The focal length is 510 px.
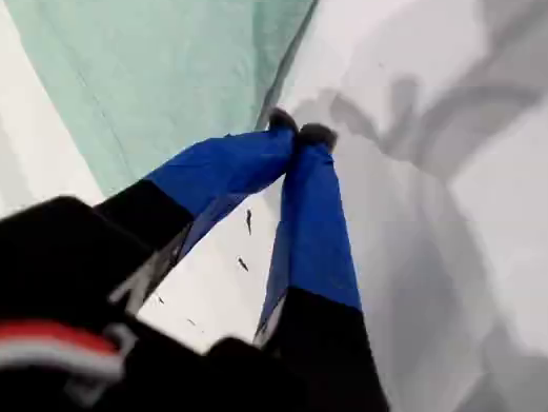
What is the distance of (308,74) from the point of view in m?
0.164

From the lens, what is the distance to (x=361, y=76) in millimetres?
152

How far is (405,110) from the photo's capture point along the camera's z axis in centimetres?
14.5

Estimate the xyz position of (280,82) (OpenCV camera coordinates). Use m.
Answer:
(0.002, -0.042, 0.172)

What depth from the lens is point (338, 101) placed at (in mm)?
159

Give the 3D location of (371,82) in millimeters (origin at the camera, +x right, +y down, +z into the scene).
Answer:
(29, -36, 150)

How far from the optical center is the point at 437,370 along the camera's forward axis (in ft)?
0.510

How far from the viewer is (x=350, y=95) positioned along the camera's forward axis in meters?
0.156

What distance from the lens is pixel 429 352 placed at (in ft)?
0.510

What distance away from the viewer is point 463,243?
143 mm

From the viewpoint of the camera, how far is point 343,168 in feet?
0.532
